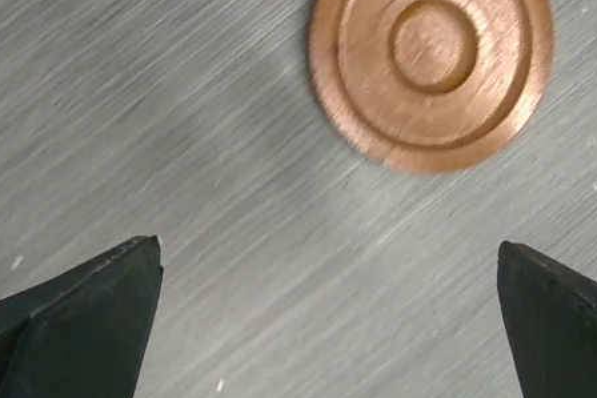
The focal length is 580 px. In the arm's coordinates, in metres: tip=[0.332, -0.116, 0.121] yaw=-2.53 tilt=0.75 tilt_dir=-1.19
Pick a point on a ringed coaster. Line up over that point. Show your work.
Ringed coaster: at (433, 23)
Where the gripper would land: (281, 190)
Gap right in the picture ≈ 0.066 m
Gap up in the picture ≈ 0.071 m
Picture right, in the arm's axes = (cos(yaw), sin(yaw)) = (cos(-2.53), sin(-2.53)) = (-0.819, -0.574)
Picture up, in the arm's axes = (-sin(yaw), cos(yaw)) = (0.574, -0.819)
Move = gap right × picture right + gap up × picture up = 0.066 × (-0.819, -0.574) + 0.071 × (0.574, -0.819) = (-0.013, -0.096) m
Goal = tip + move = (0.332, -0.116) + (-0.013, -0.096) = (0.319, -0.212) m
Length of the move = √((-0.013)² + (-0.096)²) = 0.097 m
Lined up to begin with (within 0.02 m)? 0.097 ≥ 0.02, so no
